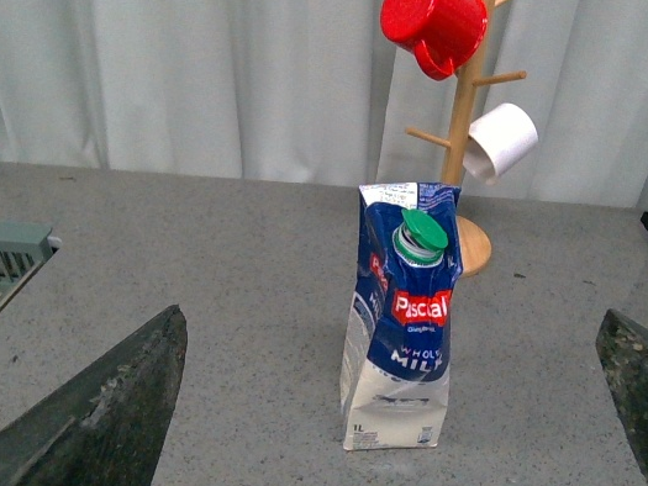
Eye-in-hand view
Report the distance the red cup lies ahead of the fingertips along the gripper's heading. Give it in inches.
14.3 inches

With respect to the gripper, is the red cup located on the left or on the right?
Right

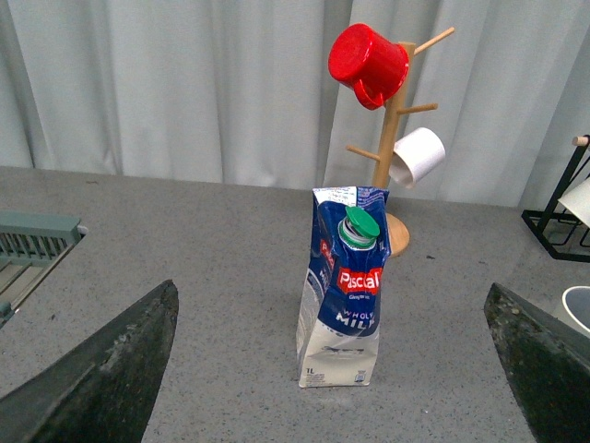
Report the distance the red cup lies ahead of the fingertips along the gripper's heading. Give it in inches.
14.3 inches

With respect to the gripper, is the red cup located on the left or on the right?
Right

